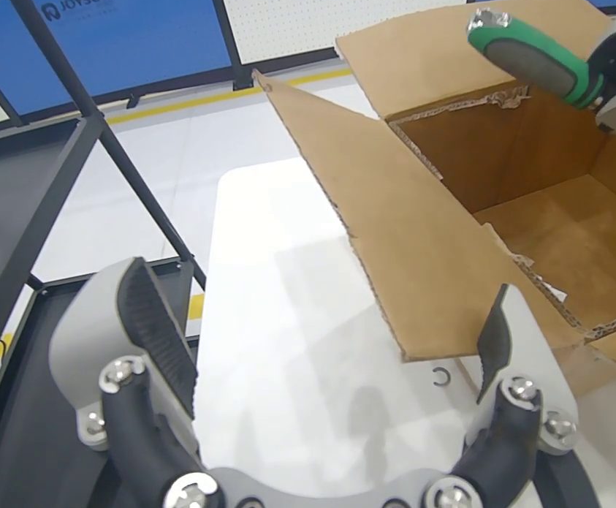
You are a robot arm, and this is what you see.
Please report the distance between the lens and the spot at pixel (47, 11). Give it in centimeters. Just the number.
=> 189.9
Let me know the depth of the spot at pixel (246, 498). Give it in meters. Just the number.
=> 0.061
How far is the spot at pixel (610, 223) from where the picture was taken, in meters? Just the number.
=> 0.386
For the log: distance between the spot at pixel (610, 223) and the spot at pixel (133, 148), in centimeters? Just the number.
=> 218.3
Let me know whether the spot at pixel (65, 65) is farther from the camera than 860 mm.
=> Nope
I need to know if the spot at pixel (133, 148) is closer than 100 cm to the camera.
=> Nope
